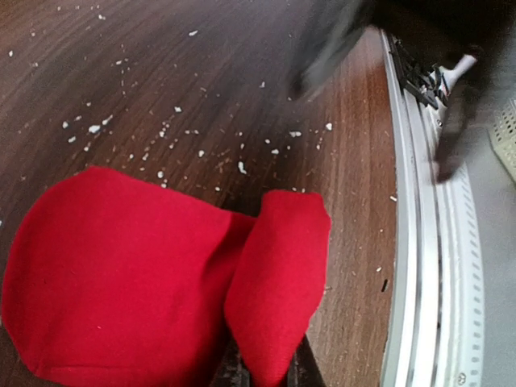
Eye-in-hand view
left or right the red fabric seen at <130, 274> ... left
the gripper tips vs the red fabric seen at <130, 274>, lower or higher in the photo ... lower
